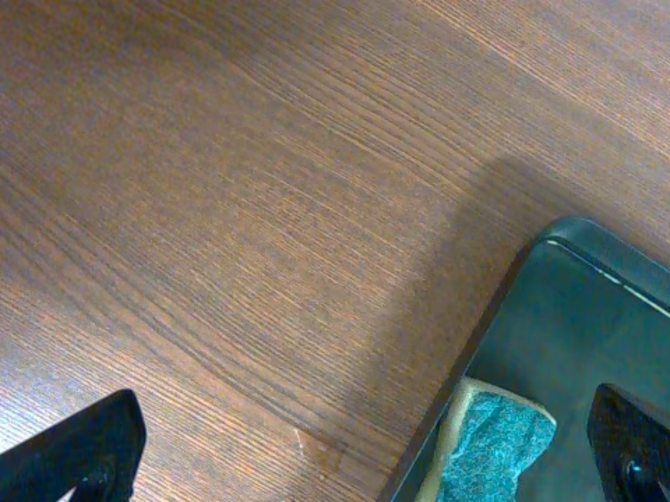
What depth would a depth sensor at the camera report for the spot at 557,214, in cm? Use a full sentence.
In camera coordinates, the spot at 557,214 has a depth of 27.5 centimeters.
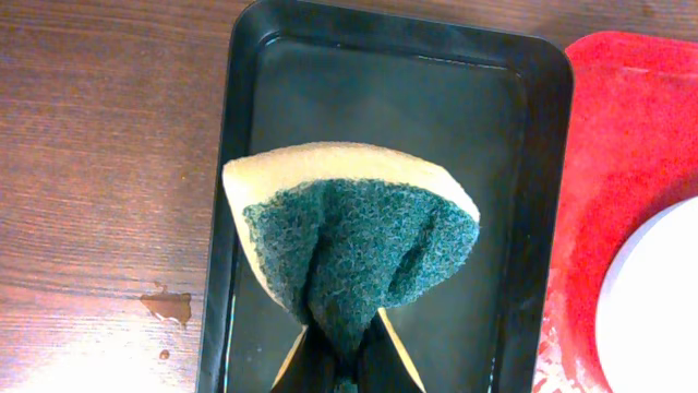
What depth would a depth sensor at the camera report for the spot at 624,359, in cm? Use a full sentence.
In camera coordinates, the spot at 624,359 has a depth of 24.2 centimeters.
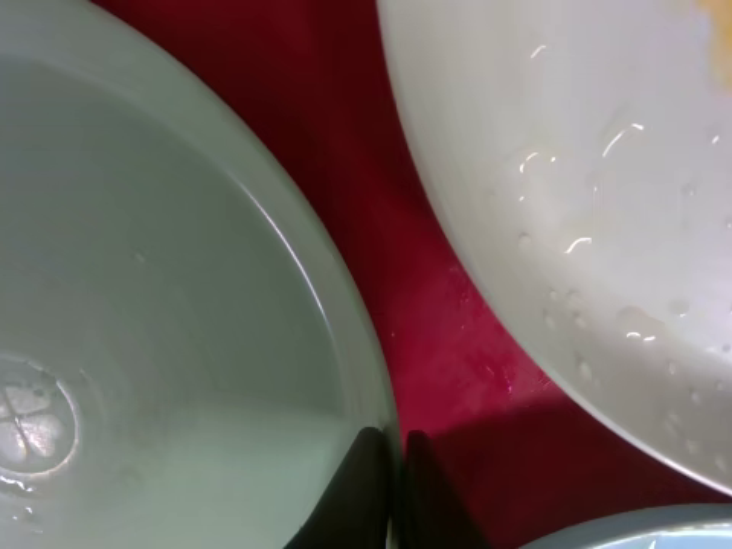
What depth would a depth sensor at the camera report for the spot at 726,301, in cm? Use a full sentence.
In camera coordinates, the spot at 726,301 has a depth of 8.9 centimeters.
